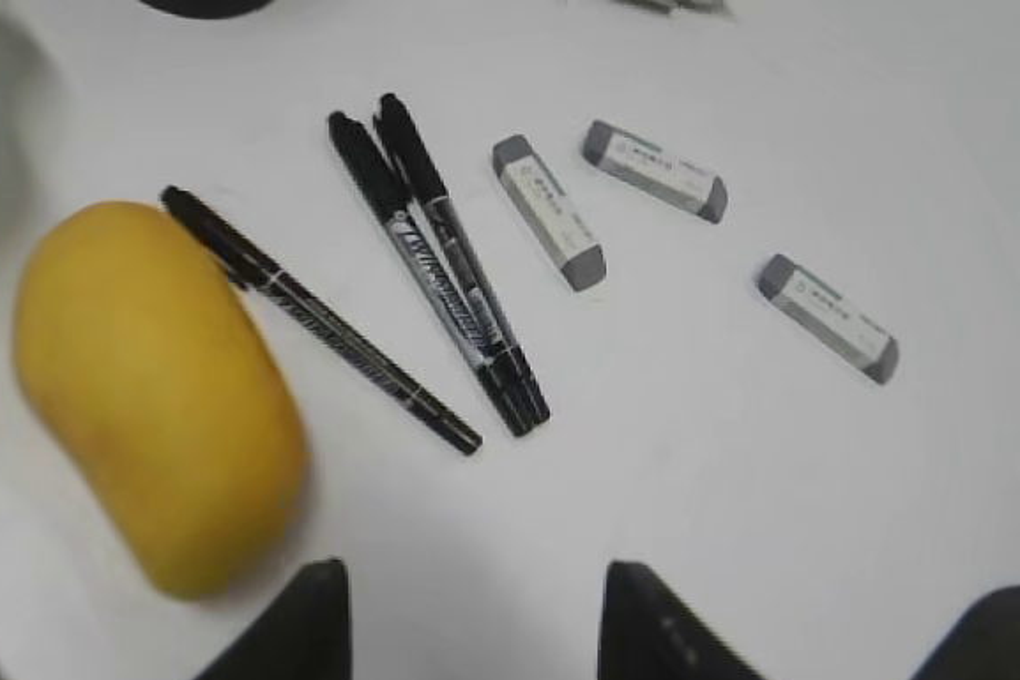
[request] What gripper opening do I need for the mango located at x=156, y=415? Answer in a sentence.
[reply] The mango located at x=156, y=415 measures 0.062 m across.
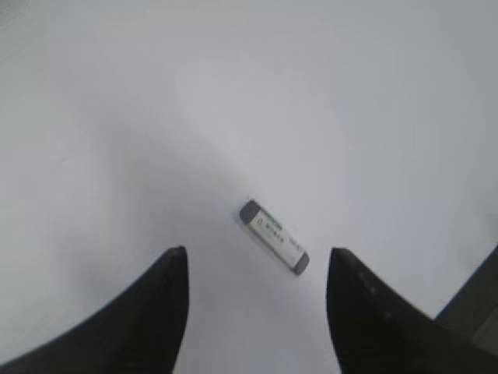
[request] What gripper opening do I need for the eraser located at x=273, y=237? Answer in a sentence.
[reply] The eraser located at x=273, y=237 measures 0.018 m across.
